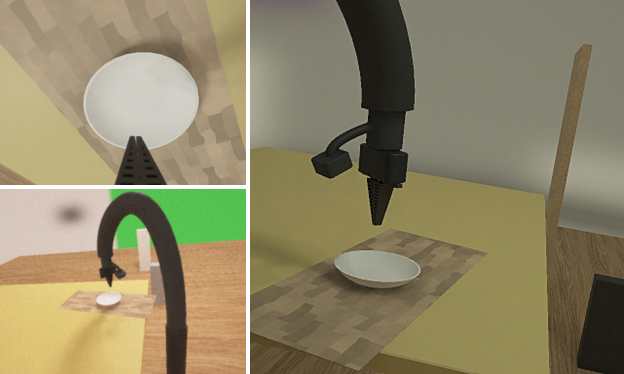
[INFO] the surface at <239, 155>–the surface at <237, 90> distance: 5.1 inches.
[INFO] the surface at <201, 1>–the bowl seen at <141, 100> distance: 5.0 inches.
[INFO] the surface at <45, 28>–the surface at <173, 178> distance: 12.4 inches.
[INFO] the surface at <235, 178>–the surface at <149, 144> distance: 7.9 inches.
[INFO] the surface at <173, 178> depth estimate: 11.4 inches.
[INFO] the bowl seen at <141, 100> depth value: 8.2 inches.
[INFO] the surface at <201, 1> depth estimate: 6.2 inches.
